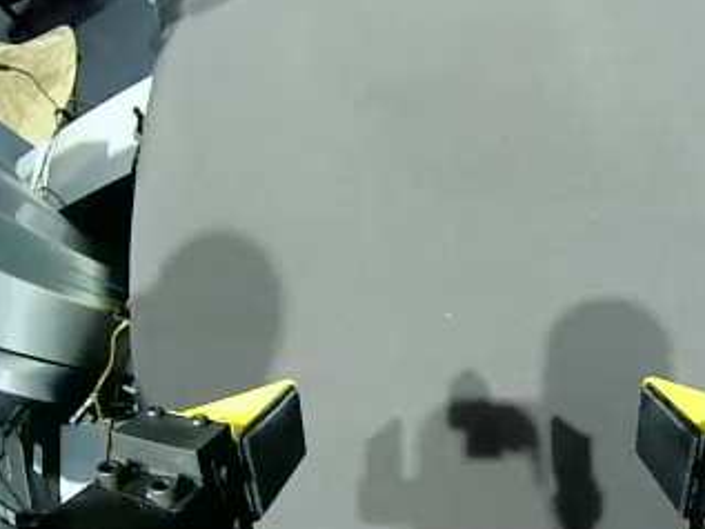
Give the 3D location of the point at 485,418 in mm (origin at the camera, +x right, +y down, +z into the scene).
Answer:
(72, 90, 252)

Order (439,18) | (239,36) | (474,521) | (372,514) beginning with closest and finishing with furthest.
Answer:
1. (474,521)
2. (372,514)
3. (439,18)
4. (239,36)

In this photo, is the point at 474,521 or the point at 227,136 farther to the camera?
the point at 227,136

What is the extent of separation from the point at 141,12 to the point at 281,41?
2.152 metres

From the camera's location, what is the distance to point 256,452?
93mm

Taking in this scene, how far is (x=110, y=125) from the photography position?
2.705 feet

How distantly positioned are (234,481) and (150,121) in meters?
0.434

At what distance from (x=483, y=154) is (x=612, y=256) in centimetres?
10.9

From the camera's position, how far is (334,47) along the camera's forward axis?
0.373 metres

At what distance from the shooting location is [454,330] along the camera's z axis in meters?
0.273

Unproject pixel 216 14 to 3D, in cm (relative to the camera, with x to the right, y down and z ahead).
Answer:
(-16.4, -26.4, 45.3)

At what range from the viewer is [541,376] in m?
0.247

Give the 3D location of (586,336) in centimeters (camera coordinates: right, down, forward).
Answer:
(13.1, 4.4, 24.3)

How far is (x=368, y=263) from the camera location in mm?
305

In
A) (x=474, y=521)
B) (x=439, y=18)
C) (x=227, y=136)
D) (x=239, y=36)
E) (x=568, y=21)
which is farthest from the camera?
(x=239, y=36)

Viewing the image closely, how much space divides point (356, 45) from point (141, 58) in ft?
6.105

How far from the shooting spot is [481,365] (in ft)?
0.857

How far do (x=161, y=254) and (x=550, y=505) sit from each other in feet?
1.105

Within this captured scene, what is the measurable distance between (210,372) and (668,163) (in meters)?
0.346

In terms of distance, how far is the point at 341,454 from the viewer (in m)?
0.276

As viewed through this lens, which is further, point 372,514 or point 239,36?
point 239,36

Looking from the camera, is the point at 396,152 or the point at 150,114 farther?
the point at 150,114

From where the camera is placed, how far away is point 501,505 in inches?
9.23
